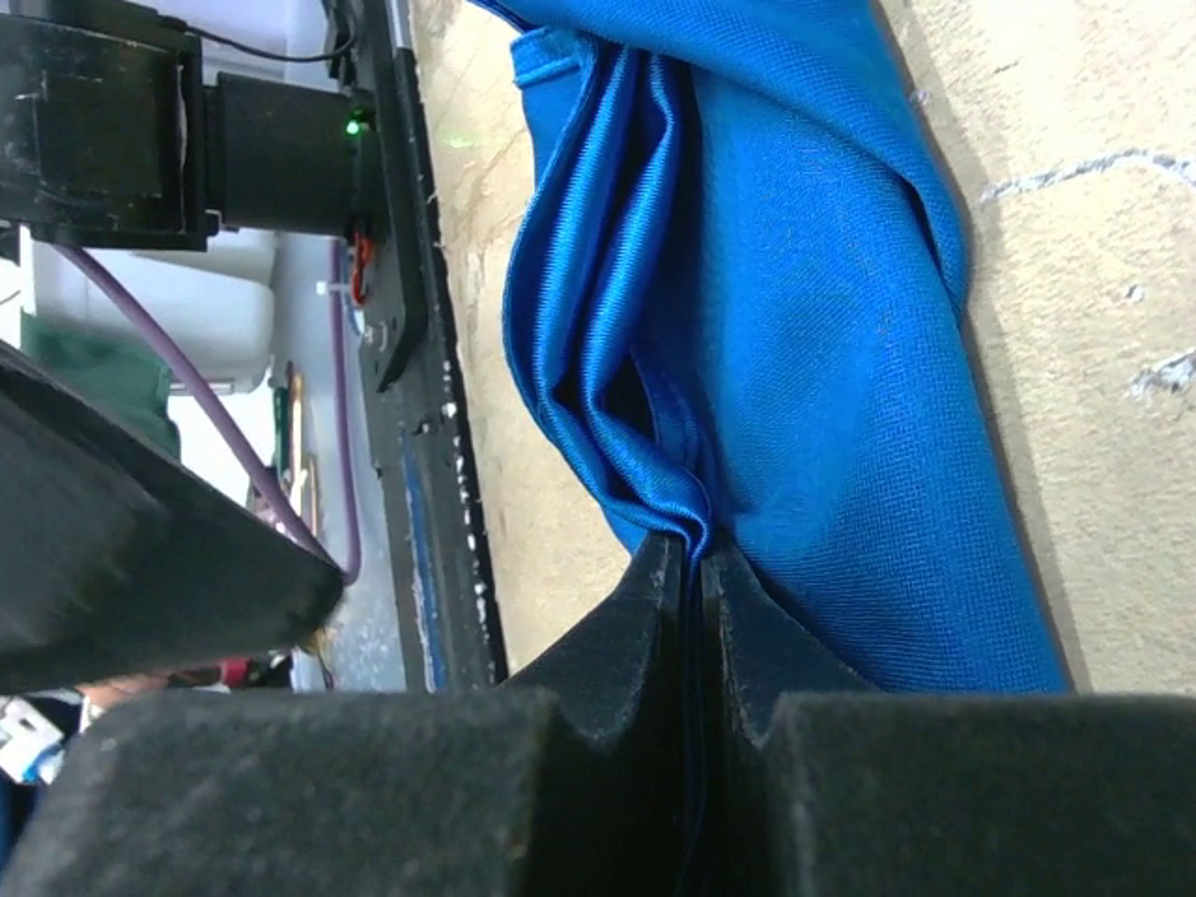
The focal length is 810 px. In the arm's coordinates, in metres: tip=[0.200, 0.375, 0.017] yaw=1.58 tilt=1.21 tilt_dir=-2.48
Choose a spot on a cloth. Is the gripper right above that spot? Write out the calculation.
Cloth: at (739, 279)
Spot straight below the gripper: (732, 541)
Gap right in the image ≈ 0.013 m
Gap up in the image ≈ 0.047 m
Image right, in the arm's axes = (cos(yaw), sin(yaw)) = (cos(1.58), sin(1.58)) = (-0.009, 1.000)
Image up, in the arm's axes = (-sin(yaw), cos(yaw)) = (-1.000, -0.009)
Move = gap right × image right + gap up × image up = 0.013 × (-0.009, 1.000) + 0.047 × (-1.000, -0.009) = (-0.047, 0.013) m
New position = tip + move = (0.200, 0.375) + (-0.047, 0.013) = (0.153, 0.388) m
Distance to move = √((-0.047)² + 0.013²) = 0.049 m
Lined up (within 0.02 m)? 0.049 ≥ 0.02, so no
